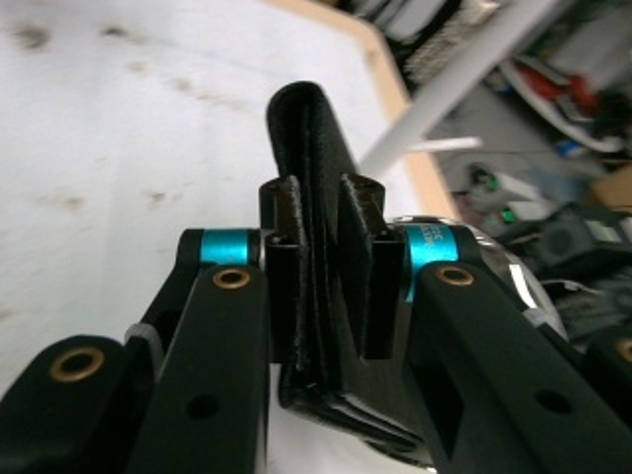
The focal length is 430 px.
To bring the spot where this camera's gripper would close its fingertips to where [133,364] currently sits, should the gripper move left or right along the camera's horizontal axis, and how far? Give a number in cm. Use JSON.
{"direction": "left", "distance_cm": 2.6}

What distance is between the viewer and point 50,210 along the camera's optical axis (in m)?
0.236

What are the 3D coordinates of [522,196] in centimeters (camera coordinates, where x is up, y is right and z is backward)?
(16.2, 81.7, -177.1)

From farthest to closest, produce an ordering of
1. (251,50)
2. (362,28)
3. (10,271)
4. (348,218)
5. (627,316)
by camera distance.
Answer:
1. (627,316)
2. (362,28)
3. (251,50)
4. (10,271)
5. (348,218)

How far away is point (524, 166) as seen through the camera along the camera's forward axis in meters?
2.275

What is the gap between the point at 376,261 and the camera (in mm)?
87

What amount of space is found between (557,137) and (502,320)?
3.106 m

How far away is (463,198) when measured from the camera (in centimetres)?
178.6

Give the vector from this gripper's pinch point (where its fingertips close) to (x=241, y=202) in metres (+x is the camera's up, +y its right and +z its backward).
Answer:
(0.032, -0.055, -0.198)

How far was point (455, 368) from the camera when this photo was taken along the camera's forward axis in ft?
0.204

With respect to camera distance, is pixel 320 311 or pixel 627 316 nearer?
pixel 320 311

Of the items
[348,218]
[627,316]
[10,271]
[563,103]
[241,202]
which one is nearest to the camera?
[348,218]

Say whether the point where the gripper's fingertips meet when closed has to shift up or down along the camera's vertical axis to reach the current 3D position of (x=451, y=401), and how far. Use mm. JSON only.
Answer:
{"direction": "down", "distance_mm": 20}

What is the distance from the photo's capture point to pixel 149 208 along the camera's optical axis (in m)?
0.269

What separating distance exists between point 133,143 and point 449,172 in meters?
1.761

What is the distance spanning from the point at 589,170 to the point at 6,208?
305.1cm

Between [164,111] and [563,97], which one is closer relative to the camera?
[164,111]

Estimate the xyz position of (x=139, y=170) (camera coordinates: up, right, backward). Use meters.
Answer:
(0.045, -0.119, -0.281)

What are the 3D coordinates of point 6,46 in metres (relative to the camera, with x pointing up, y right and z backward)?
(0.133, -0.215, -0.281)

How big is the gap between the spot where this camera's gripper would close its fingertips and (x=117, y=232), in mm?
182

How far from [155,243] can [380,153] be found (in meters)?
0.163

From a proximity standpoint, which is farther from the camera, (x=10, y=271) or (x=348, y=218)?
(x=10, y=271)

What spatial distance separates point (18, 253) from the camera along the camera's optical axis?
0.215 metres

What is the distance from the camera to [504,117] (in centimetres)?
252.2

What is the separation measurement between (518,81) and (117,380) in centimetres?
294.5

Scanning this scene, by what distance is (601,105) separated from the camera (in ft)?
8.962

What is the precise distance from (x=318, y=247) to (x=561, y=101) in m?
2.995
